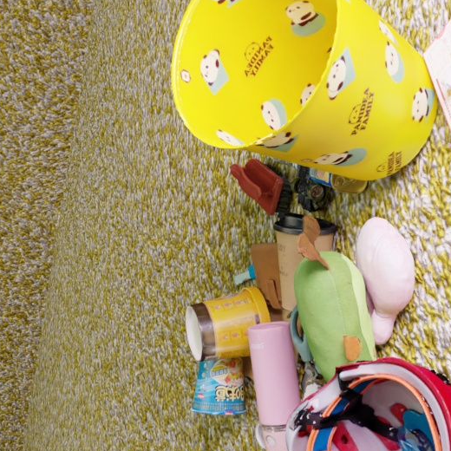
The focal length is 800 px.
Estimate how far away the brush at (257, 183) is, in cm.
133.5
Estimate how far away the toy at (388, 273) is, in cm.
100.9
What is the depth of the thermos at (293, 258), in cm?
116.1
